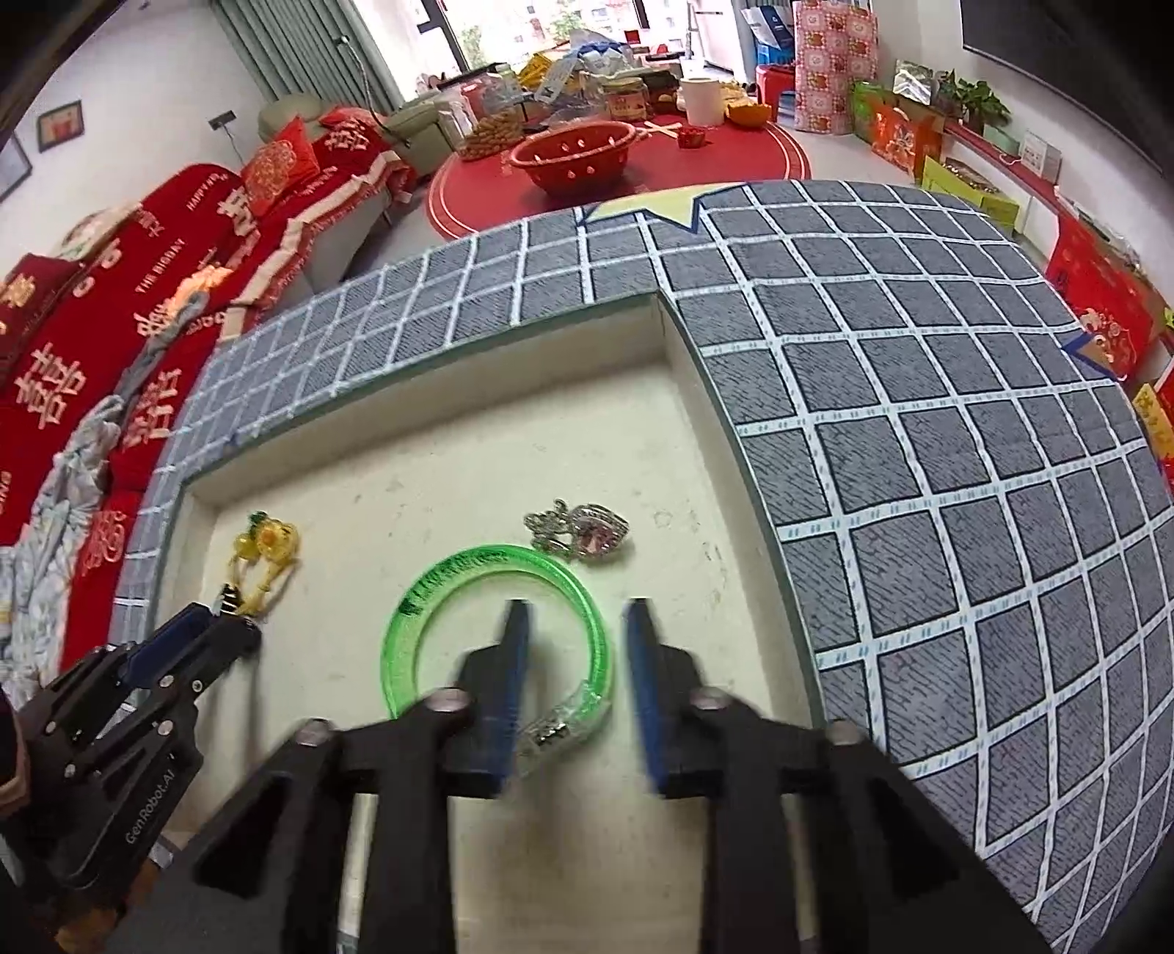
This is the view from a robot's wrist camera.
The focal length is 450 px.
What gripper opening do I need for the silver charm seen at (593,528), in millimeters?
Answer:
Just about 17 millimeters.
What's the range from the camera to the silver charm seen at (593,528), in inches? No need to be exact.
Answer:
Looks like 5 inches.
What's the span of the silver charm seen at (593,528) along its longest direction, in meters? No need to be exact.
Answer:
0.03 meters or so.
